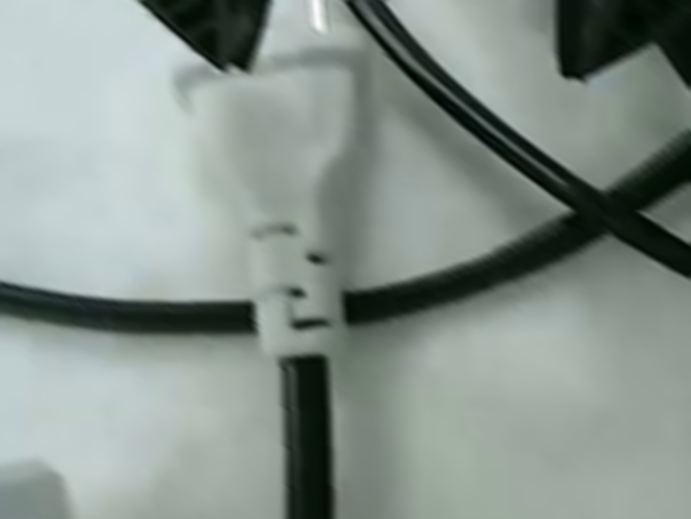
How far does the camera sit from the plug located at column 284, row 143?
14.0 cm
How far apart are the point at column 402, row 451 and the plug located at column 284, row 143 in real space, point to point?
4.1 cm
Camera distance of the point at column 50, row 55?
14.8 cm
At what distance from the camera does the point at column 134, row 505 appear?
13.2 cm
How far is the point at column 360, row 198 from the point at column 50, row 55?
4.5 cm
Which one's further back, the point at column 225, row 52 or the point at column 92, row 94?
The point at column 92, row 94
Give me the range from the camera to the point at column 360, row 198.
13.8 cm
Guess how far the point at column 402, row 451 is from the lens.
13.0 cm
